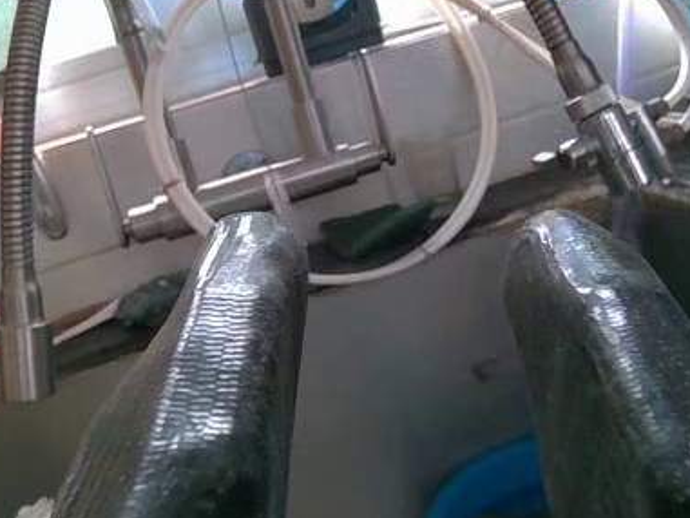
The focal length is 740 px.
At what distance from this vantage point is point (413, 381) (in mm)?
498

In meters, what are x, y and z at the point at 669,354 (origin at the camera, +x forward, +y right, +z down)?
(0.066, 0.030, 0.009)

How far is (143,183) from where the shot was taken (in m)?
0.475

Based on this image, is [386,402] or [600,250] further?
[386,402]

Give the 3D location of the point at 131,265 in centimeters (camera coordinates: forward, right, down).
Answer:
(49.4, -14.6, 0.4)

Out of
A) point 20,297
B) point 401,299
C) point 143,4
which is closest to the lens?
point 20,297

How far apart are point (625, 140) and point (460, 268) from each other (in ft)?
0.585

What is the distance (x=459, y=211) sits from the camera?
0.480 metres

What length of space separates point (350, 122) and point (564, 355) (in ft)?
1.379

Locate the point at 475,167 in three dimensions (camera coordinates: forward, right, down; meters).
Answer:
(0.494, 0.090, -0.063)

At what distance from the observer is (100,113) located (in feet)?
1.778

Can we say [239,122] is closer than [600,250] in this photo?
No

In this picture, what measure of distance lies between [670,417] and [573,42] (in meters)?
0.298

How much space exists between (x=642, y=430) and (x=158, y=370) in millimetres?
42

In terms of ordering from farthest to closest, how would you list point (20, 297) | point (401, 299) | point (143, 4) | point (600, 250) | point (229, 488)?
point (401, 299), point (143, 4), point (20, 297), point (600, 250), point (229, 488)

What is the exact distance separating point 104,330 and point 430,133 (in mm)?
257

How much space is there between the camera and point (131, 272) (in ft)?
1.627

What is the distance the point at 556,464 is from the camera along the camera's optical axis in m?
0.083

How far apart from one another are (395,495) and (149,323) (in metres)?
0.209

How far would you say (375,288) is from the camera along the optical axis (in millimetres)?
476

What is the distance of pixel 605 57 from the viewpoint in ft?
1.622

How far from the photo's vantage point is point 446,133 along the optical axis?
1.655ft
